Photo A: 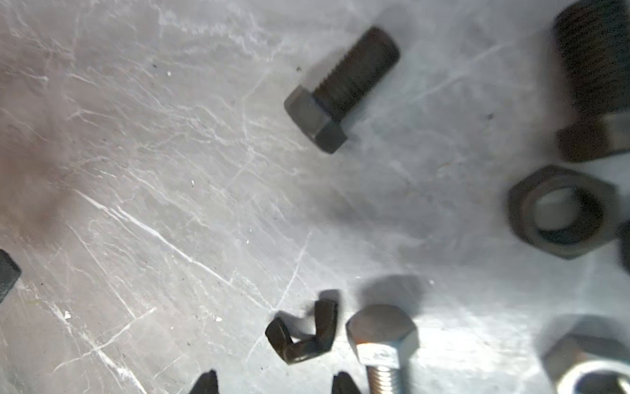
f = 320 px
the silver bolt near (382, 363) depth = 116 millimeters
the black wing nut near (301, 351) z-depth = 137 millimeters
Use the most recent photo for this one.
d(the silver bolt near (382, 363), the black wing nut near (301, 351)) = 37 millimeters
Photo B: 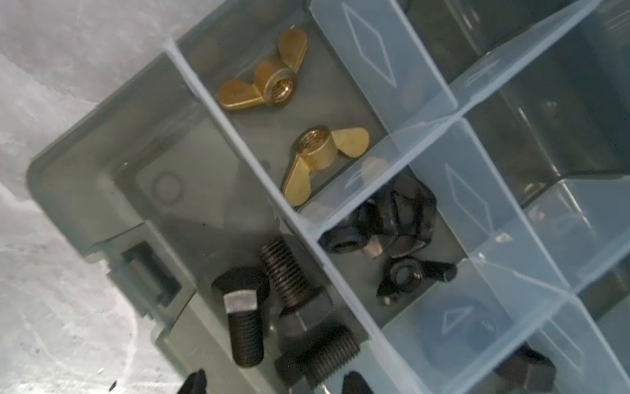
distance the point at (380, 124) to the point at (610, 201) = 97 millimeters
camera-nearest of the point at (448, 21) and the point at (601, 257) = the point at (601, 257)
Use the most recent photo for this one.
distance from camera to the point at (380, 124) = 165 millimeters
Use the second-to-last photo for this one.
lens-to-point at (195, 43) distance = 147 millimeters
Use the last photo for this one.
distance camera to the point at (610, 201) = 149 millimeters
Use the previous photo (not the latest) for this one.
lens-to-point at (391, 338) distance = 116 millimeters
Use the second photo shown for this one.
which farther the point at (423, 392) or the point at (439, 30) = the point at (439, 30)
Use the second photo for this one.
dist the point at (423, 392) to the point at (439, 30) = 154 millimeters
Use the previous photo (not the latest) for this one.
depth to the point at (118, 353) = 196 millimeters
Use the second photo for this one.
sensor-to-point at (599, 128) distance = 155 millimeters
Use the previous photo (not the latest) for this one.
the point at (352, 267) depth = 139 millimeters
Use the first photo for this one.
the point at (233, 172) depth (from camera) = 150 millimeters
